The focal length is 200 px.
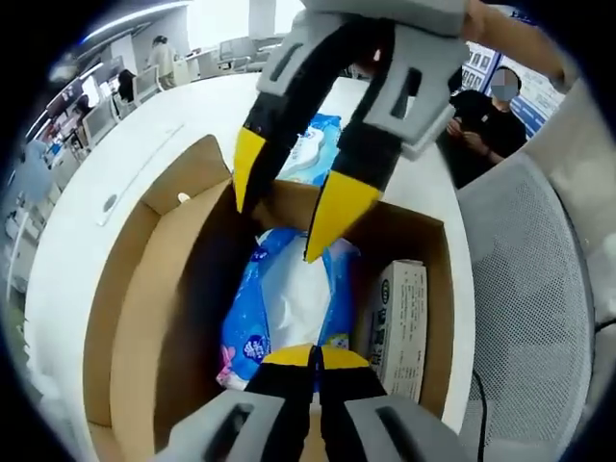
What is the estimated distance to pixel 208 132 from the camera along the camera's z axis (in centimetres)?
29.9

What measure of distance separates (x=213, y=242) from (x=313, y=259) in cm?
6.6

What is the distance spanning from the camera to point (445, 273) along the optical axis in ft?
0.37

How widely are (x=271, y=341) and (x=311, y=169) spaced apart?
16.1 centimetres

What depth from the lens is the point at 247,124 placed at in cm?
8.6

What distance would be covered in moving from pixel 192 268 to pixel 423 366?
15.3 cm

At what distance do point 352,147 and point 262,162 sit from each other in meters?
0.05

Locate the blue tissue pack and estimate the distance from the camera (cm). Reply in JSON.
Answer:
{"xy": [284, 302], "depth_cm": 14.0}

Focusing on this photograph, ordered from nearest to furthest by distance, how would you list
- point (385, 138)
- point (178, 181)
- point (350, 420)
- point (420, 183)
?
point (350, 420), point (385, 138), point (178, 181), point (420, 183)

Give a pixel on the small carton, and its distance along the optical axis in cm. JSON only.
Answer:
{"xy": [399, 322], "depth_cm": 11.5}

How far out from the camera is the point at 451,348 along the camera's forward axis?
86 mm

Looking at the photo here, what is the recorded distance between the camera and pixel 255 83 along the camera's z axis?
44.6 centimetres

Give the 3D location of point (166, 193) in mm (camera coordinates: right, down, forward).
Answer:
(-155, -59, 158)

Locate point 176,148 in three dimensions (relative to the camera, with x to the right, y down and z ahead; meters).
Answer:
(-0.264, -0.192, 0.276)

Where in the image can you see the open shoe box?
(144,318)

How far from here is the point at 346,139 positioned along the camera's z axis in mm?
69

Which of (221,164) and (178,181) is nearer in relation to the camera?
(221,164)

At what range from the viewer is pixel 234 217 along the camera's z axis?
0.439 ft

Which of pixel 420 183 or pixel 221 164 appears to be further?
pixel 420 183

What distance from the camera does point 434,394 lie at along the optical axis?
8.2 centimetres
